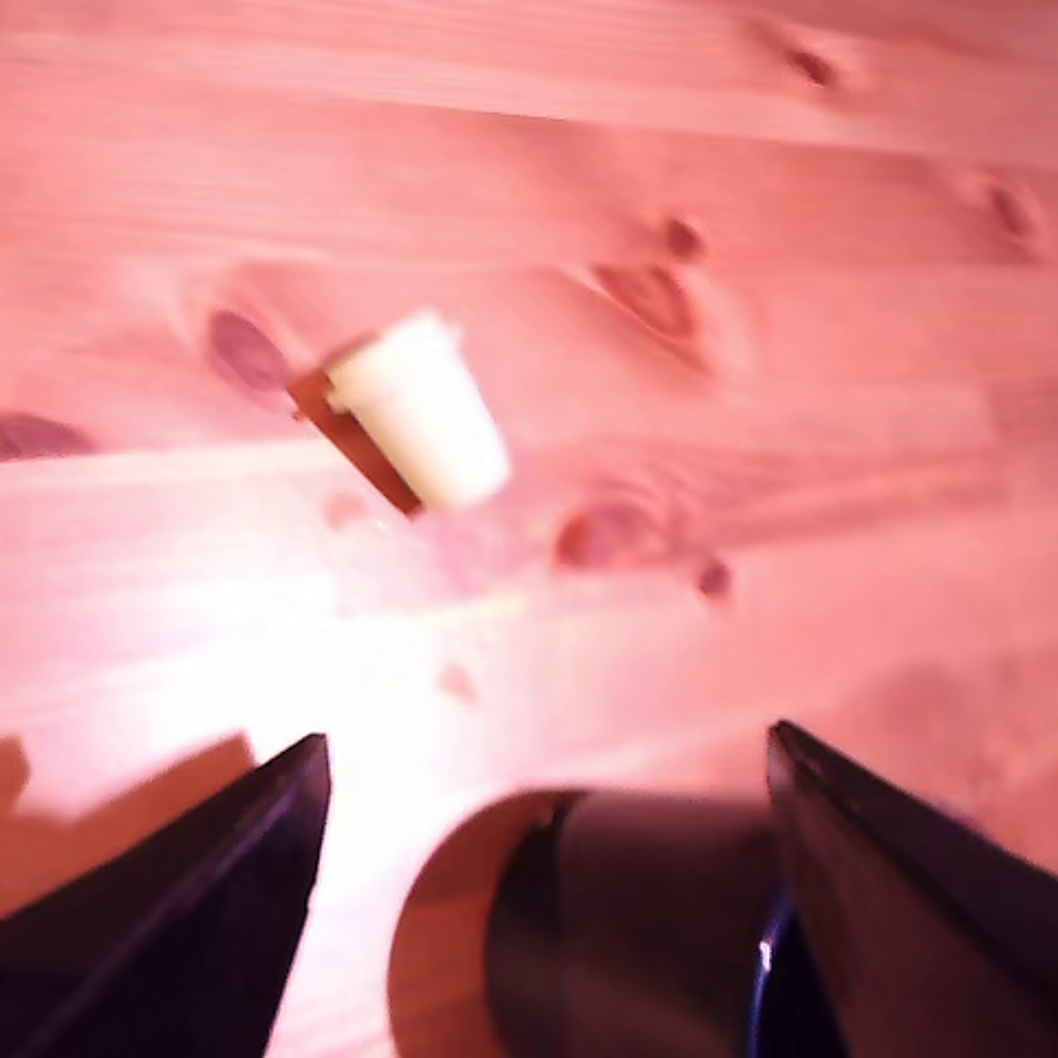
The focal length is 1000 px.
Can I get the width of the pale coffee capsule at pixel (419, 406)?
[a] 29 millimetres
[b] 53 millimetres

a

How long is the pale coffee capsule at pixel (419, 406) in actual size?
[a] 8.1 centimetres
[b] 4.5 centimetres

b

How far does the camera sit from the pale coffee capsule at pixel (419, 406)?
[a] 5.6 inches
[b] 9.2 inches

b

